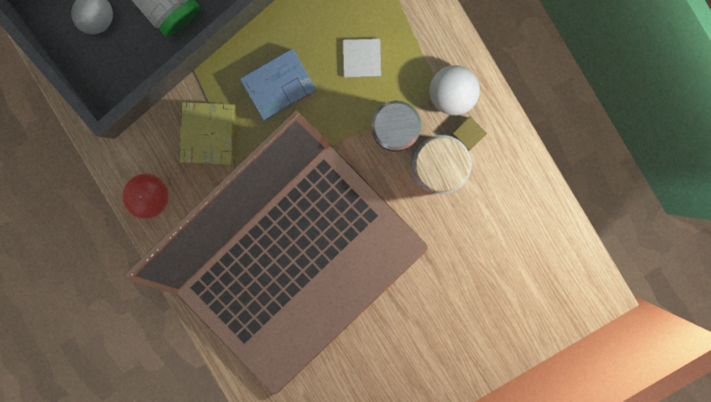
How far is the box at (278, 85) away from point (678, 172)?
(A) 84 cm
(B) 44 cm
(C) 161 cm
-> (A)
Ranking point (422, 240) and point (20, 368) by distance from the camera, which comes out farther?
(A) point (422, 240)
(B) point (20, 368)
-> (B)
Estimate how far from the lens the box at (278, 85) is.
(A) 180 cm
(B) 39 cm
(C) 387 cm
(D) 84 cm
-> (A)
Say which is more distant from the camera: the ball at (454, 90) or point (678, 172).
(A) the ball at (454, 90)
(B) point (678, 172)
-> (B)
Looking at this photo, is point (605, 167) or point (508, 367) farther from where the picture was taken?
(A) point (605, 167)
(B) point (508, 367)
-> (A)
